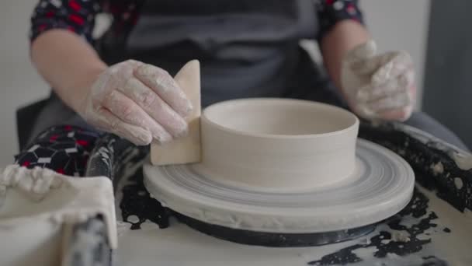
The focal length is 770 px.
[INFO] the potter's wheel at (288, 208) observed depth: 80.4 centimetres
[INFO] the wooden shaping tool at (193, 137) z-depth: 90.6 centimetres
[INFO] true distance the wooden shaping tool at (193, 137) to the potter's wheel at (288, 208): 16.3 centimetres
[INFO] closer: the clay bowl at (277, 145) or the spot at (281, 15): The clay bowl at (277, 145)
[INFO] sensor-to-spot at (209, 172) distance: 89.1 centimetres
